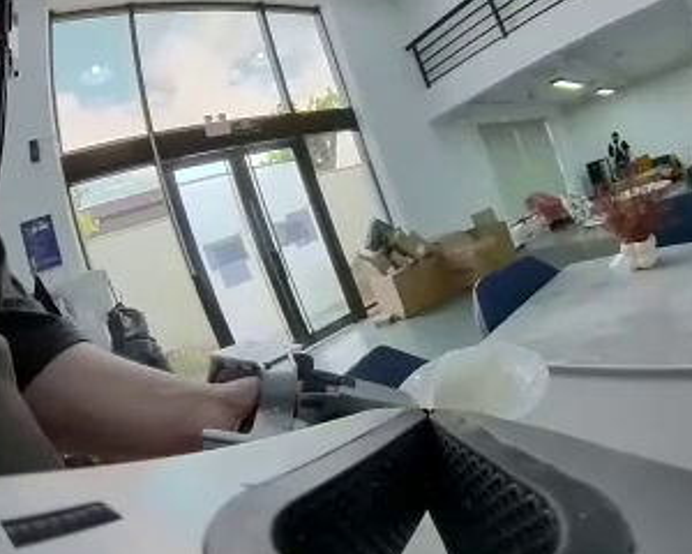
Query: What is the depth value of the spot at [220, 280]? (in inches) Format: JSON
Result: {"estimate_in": 142.2}
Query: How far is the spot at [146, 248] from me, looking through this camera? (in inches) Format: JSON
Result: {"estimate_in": 129.0}
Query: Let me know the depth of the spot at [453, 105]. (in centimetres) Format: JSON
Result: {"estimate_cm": 442.9}
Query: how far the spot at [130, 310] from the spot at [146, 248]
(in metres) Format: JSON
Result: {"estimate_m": 0.936}
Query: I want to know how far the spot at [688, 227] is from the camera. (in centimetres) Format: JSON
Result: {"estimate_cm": 78.9}
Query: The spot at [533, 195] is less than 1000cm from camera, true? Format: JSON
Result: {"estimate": true}
